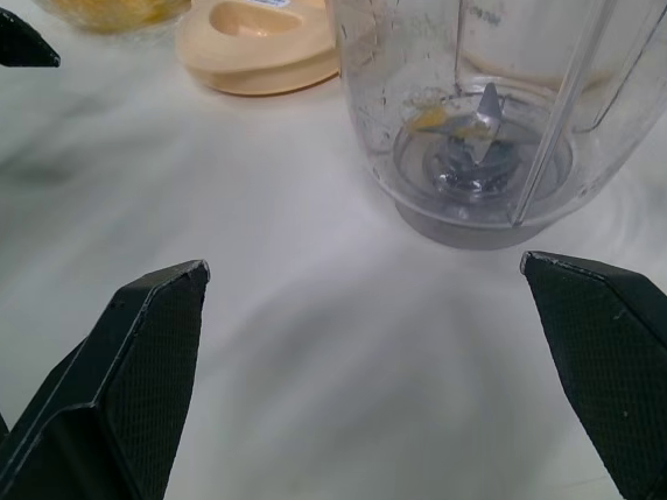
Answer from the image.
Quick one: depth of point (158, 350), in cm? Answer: 7.1 centimeters
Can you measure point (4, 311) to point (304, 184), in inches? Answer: 5.6 inches
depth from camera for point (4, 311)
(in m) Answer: 0.187 meters
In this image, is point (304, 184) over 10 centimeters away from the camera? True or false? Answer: True
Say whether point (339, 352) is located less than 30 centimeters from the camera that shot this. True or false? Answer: True
